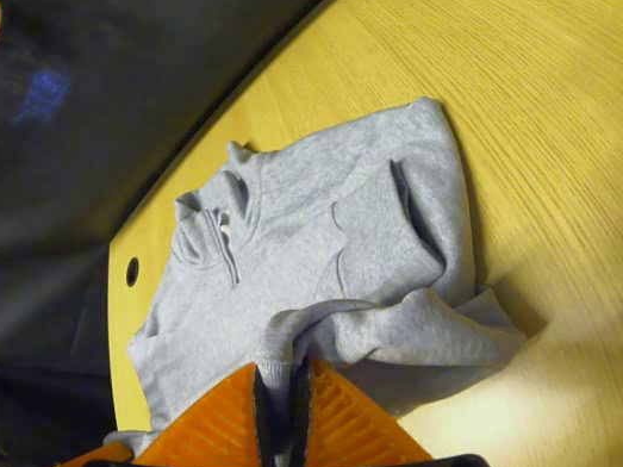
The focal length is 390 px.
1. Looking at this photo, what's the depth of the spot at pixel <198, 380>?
Looks like 37.0 centimetres.
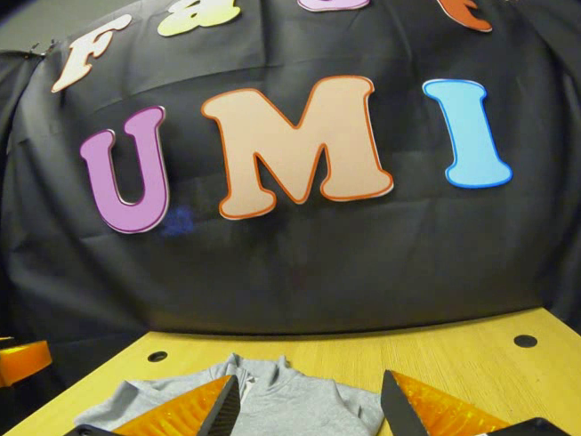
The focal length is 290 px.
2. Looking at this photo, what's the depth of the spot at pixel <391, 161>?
Looks like 56.2 centimetres.
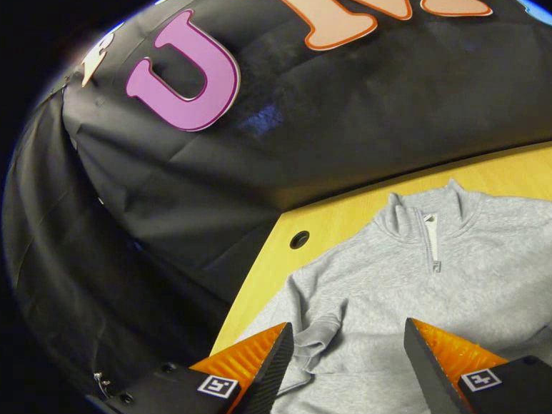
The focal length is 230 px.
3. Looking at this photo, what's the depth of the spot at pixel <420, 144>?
Looks like 36.2 centimetres.
